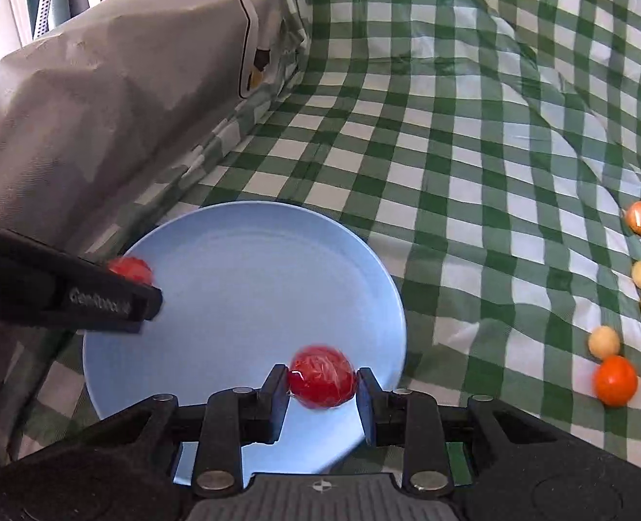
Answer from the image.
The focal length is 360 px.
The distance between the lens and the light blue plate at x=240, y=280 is 0.243 m.
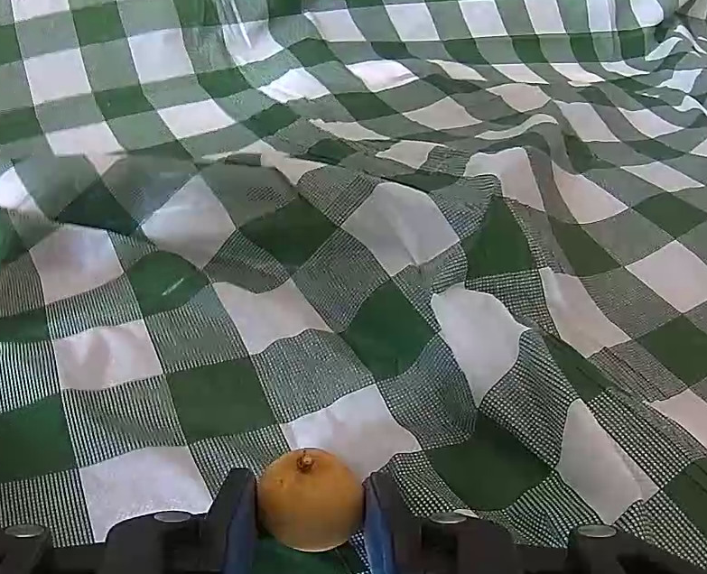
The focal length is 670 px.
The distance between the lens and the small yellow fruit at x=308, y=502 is 0.120 m.
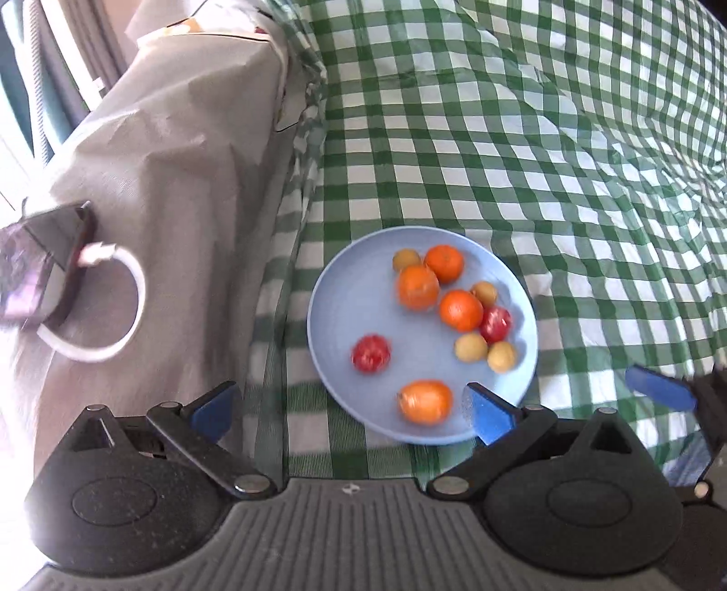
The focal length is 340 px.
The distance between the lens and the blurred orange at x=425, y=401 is 0.232 m.
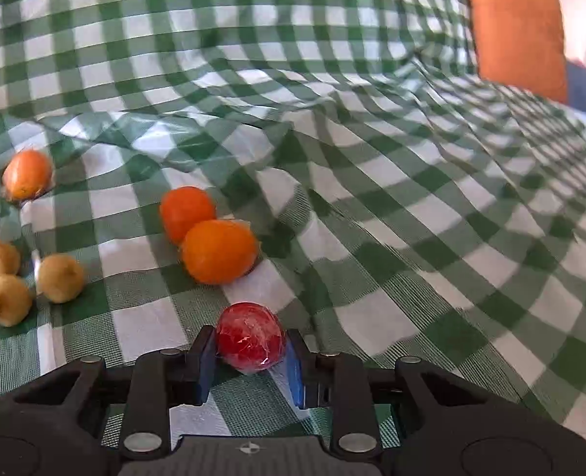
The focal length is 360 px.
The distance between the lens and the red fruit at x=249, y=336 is 0.131 m.
